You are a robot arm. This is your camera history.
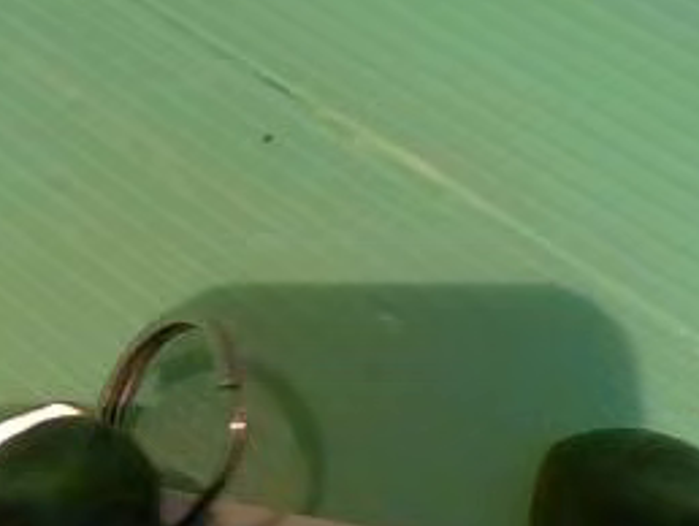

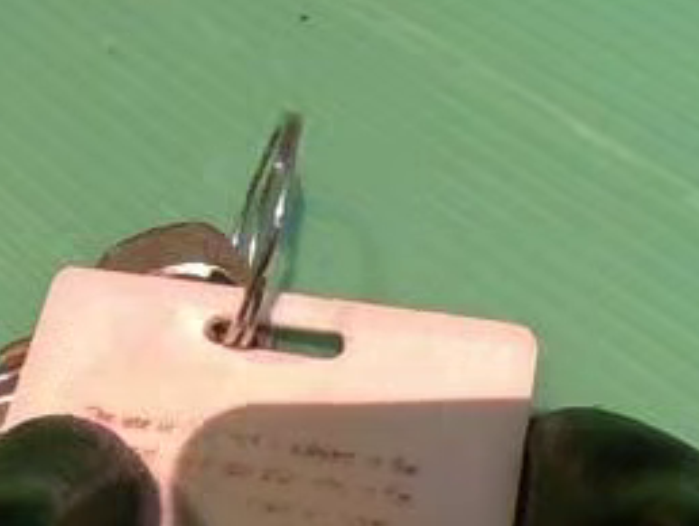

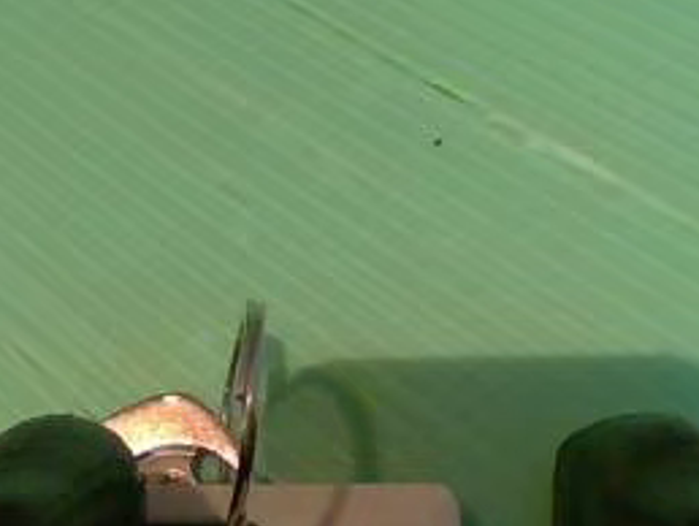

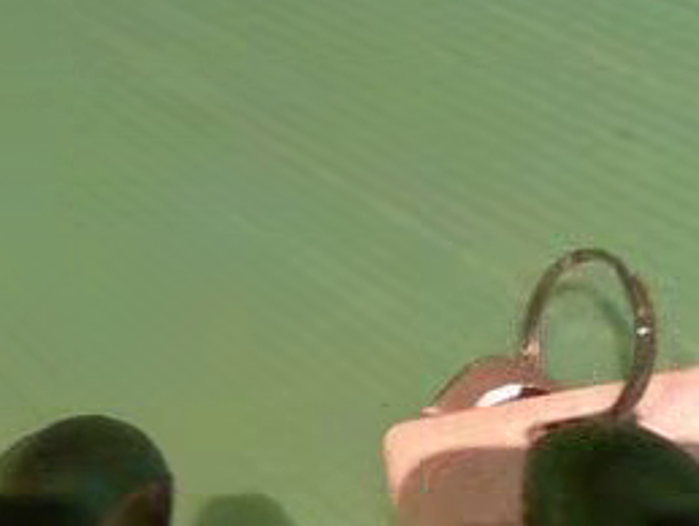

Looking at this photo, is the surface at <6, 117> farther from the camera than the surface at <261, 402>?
Yes.
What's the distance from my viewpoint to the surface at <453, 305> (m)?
That's 0.146 metres.
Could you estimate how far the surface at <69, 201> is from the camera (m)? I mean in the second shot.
I'd estimate 0.132 metres.
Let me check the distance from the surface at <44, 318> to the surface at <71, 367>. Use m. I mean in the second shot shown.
I'd say 0.008 metres.
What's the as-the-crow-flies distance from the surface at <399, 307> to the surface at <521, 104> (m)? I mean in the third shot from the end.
~0.034 metres
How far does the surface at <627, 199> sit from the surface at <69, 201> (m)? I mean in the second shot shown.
Close to 0.065 metres.
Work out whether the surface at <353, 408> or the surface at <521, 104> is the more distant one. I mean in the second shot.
The farther one is the surface at <521, 104>.
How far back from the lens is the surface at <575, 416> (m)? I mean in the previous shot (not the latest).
The camera is 0.112 metres from the surface at <575, 416>.
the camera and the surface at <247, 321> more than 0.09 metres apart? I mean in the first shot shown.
Yes.
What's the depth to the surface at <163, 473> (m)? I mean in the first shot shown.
Approximately 0.109 metres.
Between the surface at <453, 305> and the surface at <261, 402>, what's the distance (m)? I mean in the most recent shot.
Looks like 0.028 metres.
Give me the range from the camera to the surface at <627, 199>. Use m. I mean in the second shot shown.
That's 0.125 metres.
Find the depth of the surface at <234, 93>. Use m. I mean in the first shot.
The surface at <234, 93> sits about 0.128 metres away.
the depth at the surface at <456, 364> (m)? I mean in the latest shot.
Estimated at 0.143 metres.
